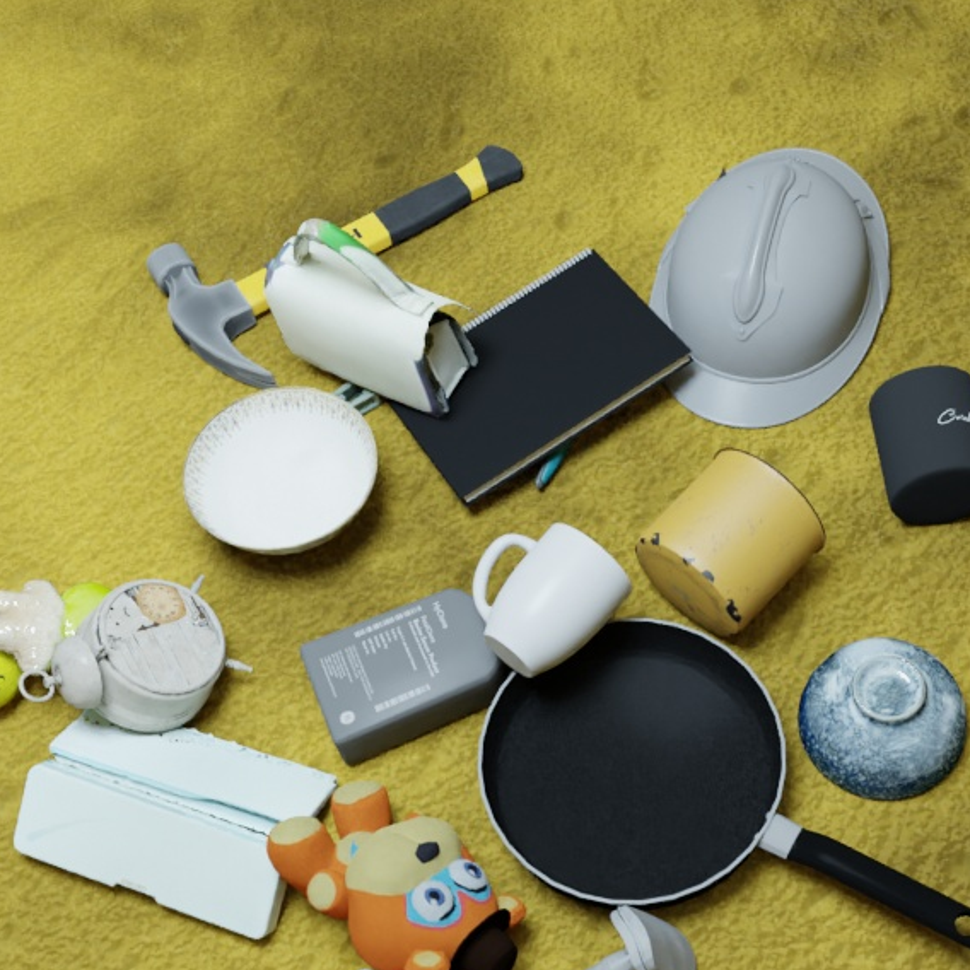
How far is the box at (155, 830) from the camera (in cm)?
107.9
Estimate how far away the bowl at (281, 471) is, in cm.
117.9
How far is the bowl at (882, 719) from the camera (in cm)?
104.9
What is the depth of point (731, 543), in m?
1.06
